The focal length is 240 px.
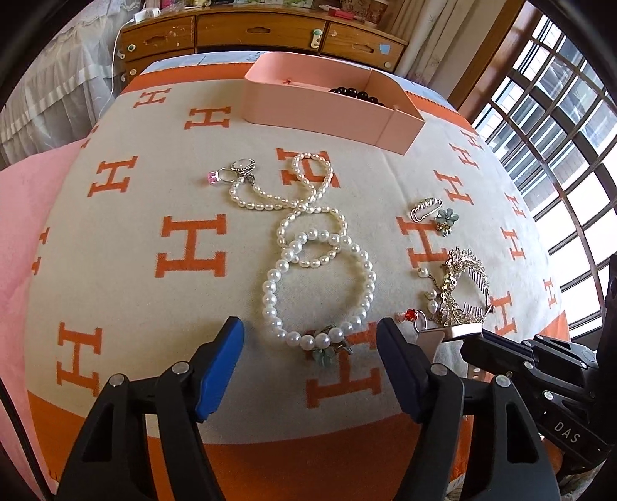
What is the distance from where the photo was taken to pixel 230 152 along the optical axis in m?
0.176

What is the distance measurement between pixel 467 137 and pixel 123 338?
0.534 metres

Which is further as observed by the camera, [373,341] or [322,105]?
[322,105]

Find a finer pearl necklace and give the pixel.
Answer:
(269, 205)

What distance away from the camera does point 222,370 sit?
0.084 m

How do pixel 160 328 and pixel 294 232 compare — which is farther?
pixel 294 232

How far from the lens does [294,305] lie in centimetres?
13.5

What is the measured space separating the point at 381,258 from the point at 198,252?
0.398ft

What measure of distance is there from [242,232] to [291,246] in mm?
34

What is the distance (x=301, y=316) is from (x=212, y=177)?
0.116m

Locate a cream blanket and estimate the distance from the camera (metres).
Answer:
[127,246], 0.125 metres

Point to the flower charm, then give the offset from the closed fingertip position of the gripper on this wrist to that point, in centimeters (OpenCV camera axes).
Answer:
[326, 353], offset (1.1, 1.5, -0.9)

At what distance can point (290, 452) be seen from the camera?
0.098 m

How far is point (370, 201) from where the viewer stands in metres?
0.181

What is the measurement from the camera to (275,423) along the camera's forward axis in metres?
0.105

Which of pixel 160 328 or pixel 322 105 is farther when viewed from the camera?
pixel 322 105

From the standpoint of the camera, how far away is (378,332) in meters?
0.113

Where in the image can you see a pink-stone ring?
[221, 177]

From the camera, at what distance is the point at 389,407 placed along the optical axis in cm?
11.8

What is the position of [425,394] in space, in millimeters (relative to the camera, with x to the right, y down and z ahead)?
(40, 45, 63)

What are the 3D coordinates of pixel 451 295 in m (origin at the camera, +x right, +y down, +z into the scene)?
(0.109, 0.026, 0.154)
